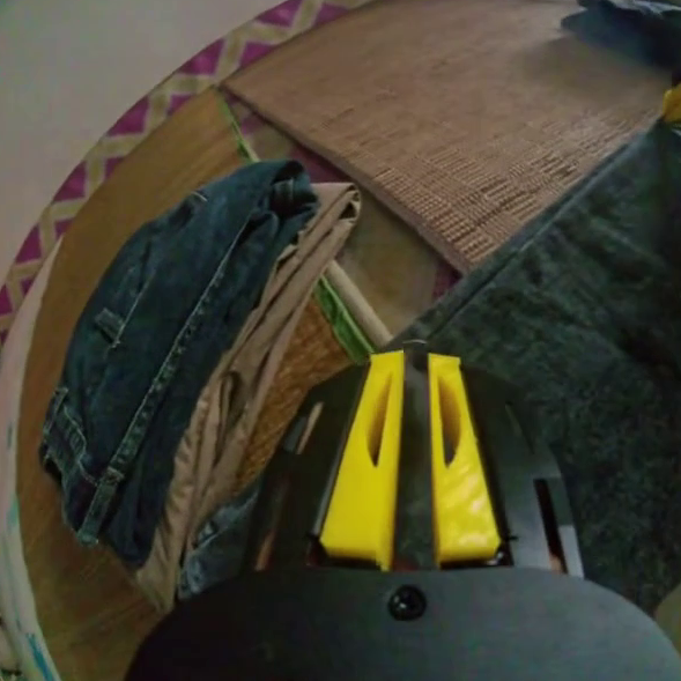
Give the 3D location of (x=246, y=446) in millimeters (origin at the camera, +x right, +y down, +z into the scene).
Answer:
(-80, 86, 264)

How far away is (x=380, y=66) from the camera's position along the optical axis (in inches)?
21.69

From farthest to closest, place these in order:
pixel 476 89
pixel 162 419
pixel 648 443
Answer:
pixel 476 89, pixel 162 419, pixel 648 443

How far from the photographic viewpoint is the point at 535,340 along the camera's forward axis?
0.193m

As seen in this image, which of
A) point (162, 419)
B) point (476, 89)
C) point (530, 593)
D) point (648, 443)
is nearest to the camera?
point (530, 593)

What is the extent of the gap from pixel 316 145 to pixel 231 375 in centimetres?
37.4

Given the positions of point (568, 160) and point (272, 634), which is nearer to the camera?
point (272, 634)

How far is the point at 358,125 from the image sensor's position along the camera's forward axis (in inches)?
17.37

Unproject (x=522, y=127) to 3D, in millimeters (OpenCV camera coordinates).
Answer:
(204, -266, 309)

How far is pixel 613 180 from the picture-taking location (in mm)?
218

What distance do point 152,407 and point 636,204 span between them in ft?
1.479

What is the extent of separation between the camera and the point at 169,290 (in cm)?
27.2

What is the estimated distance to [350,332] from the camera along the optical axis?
0.861 feet

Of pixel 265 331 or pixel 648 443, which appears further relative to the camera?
pixel 265 331

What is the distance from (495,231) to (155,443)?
1.111ft

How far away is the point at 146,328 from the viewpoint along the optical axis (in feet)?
0.856

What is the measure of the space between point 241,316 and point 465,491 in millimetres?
253

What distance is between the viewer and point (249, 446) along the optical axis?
0.868 ft

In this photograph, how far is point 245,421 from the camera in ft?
0.870

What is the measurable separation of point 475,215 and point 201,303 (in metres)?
0.256

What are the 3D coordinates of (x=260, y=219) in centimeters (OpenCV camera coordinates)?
(-7.9, -11.3, 30.1)

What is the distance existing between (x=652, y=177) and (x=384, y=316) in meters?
0.307

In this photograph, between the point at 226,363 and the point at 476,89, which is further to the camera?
the point at 476,89
